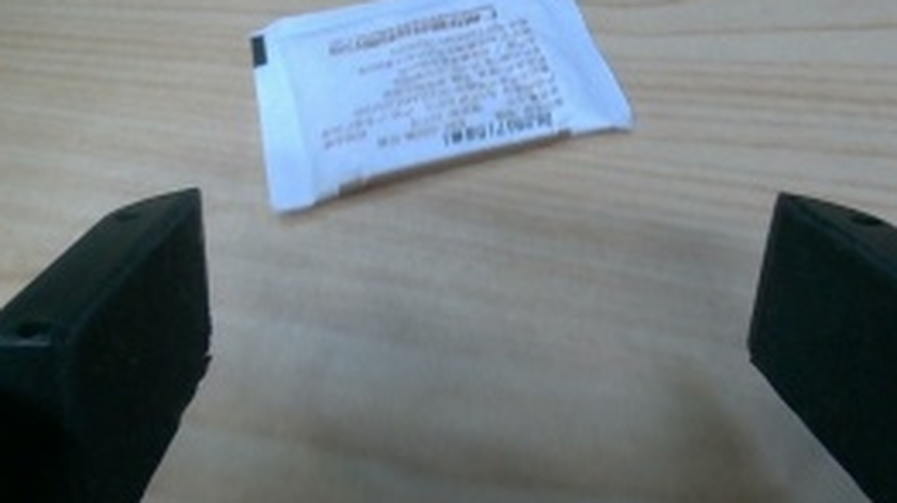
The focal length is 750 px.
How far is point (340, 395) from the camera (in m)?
0.118
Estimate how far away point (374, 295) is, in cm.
12.6
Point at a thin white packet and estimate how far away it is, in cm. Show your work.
Location: (415, 80)
Endpoints: (262, 121), (591, 40)
Apparent size = sqrt((591 - 262)**2 + (121 - 40)**2) = 339 px
Physical size ~ 6.8 cm
Distance = focal length * physical size / apparent size = 750 * 6.8 / 339 = 15.0 cm
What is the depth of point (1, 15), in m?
0.178
